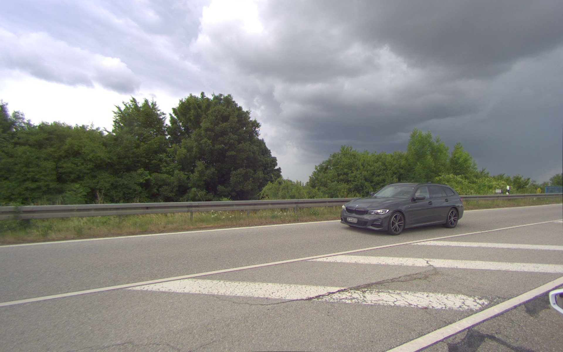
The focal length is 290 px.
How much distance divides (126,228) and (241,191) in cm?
1423

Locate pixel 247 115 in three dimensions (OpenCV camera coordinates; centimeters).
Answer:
(-299, -495, 2384)

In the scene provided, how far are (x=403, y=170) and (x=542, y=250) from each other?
607 inches

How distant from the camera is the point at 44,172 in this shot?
14354 millimetres

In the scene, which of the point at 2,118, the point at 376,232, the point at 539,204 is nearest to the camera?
the point at 376,232

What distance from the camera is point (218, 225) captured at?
28.8 feet

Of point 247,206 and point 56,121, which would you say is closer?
point 247,206

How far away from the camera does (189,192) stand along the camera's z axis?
18175mm

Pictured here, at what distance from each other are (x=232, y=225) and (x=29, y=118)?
17.9 metres

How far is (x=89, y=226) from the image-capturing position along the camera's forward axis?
746 cm

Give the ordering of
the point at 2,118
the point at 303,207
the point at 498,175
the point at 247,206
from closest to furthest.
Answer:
the point at 247,206
the point at 303,207
the point at 2,118
the point at 498,175

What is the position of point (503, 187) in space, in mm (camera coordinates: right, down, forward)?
(18093, 689, 23716)

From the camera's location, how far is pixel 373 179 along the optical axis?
2005cm

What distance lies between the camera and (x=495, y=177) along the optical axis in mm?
27859

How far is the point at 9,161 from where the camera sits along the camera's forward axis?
14967mm

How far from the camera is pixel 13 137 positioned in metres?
15.7

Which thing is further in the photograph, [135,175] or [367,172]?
[367,172]

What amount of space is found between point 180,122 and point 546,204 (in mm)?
25968

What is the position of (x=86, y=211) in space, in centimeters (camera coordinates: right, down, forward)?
(-516, 84, 757)

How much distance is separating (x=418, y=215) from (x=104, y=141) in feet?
58.0

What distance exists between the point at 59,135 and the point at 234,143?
32.8ft

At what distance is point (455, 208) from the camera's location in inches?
384

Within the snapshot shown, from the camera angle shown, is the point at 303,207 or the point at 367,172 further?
the point at 367,172
